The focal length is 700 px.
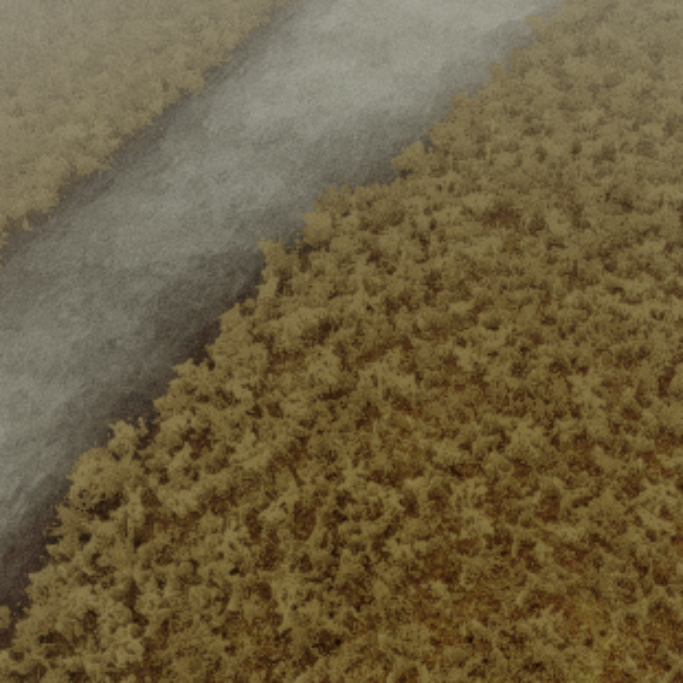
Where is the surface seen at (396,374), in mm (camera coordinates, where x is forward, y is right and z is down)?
(11531, 891, 463)

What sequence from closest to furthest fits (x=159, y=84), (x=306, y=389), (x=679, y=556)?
(x=679, y=556) → (x=306, y=389) → (x=159, y=84)

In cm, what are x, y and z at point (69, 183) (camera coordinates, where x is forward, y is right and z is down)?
(1675, -658, -388)

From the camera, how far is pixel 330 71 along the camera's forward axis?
18346 millimetres

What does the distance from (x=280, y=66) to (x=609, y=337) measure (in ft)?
40.3

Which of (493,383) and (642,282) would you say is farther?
(642,282)

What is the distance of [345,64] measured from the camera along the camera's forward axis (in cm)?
1844

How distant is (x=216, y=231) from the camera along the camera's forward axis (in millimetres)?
14874

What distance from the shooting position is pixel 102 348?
43.7 feet

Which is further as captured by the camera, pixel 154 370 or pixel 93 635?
pixel 154 370

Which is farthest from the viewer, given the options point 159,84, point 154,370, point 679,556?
point 159,84

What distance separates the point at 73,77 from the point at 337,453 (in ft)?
48.8

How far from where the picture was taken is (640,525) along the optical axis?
966 centimetres

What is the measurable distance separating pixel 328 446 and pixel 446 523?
6.85ft

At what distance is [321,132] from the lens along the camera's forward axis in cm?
1655

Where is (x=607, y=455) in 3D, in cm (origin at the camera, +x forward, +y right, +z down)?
(992, 366, 150)

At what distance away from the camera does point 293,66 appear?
18769 mm

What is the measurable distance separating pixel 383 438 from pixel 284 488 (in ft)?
5.43

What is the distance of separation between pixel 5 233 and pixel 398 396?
10.1 meters

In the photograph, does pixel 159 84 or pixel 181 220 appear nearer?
pixel 181 220

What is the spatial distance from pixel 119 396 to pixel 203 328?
1.85 m

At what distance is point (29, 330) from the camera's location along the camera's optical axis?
45.8ft

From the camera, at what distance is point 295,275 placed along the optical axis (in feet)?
43.9
